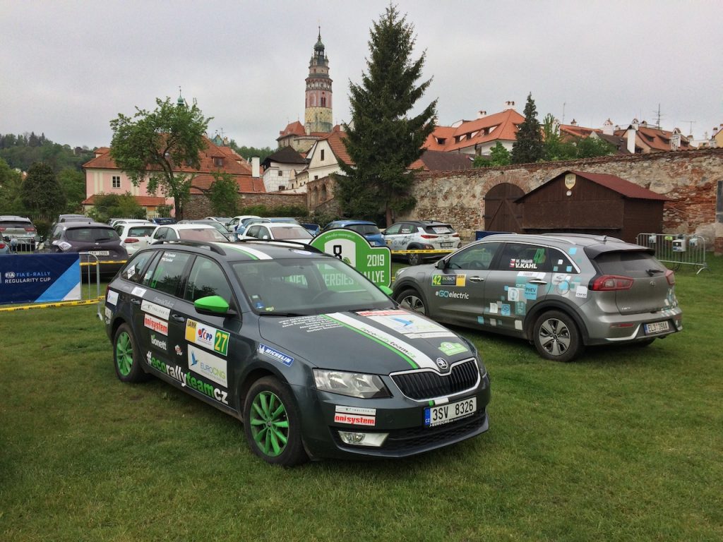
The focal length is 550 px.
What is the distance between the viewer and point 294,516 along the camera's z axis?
329 centimetres

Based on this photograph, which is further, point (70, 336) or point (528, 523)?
point (70, 336)

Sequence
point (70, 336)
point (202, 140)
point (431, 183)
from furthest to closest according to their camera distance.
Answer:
point (202, 140) > point (431, 183) > point (70, 336)

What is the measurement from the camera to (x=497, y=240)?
7.96 meters

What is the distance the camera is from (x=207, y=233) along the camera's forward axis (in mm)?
15930

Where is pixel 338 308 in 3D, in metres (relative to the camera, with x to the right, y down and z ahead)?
(-0.20, 0.32, 4.71)

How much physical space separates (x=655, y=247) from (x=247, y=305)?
55.6 ft

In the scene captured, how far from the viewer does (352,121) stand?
32750mm

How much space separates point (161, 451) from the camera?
13.9 ft

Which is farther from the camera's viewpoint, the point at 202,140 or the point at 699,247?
the point at 202,140

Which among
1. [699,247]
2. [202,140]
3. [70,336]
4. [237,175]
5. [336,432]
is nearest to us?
[336,432]

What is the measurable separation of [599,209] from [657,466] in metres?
15.5

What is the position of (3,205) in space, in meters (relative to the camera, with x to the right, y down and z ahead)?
(-38.78, -7.16, 59.34)

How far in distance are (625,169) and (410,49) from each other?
16.7 m

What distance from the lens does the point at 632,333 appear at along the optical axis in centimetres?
656

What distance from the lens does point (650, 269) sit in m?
6.89

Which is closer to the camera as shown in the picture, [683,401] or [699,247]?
[683,401]

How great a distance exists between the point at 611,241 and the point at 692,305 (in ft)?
18.1

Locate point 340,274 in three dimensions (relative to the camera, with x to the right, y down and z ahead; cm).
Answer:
(-20, 4, 532)

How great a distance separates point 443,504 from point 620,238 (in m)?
16.2

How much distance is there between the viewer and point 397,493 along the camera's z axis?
3.56m

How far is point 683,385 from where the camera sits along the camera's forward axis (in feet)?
19.6

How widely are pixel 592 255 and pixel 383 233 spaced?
15859 millimetres
